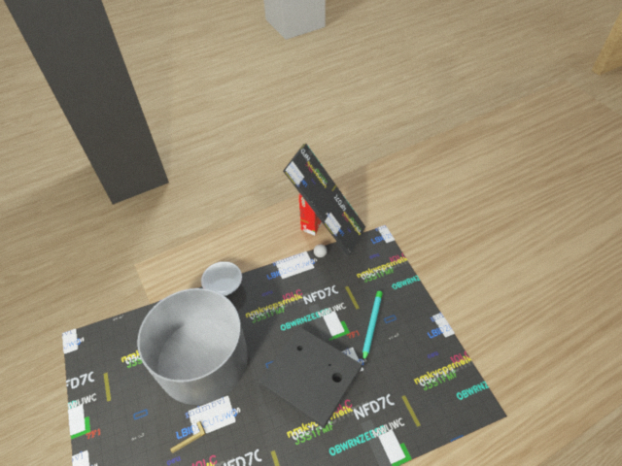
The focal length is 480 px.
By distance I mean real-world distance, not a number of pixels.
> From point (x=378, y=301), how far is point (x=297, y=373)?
21.2 centimetres
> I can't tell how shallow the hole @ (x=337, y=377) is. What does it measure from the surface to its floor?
1.9 centimetres
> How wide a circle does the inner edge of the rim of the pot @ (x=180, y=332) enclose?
16.1 centimetres
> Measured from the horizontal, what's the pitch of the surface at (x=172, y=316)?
89°
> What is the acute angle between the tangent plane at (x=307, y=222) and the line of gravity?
0°
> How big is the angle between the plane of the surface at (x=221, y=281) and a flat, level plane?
1°
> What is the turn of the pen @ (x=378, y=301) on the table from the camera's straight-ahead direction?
18°
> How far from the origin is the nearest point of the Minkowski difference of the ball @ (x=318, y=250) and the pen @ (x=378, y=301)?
13.3 centimetres
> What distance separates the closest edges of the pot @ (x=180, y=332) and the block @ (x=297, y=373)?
3.5 centimetres
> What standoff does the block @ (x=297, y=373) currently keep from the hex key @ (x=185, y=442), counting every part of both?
11.2 centimetres
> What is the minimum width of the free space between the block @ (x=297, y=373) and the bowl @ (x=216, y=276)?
14.8 centimetres
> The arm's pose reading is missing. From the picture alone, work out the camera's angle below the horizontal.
52°
